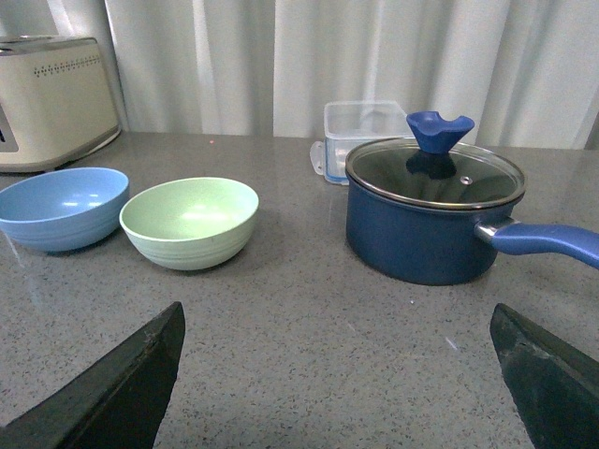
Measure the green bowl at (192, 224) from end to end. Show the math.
True span ≈ 12.3 cm
Edges: (121, 224), (255, 224)
Apparent span = 255 − 121 = 134 px
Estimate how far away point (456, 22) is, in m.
0.607
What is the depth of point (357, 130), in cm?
71.5
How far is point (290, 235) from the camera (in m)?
0.423
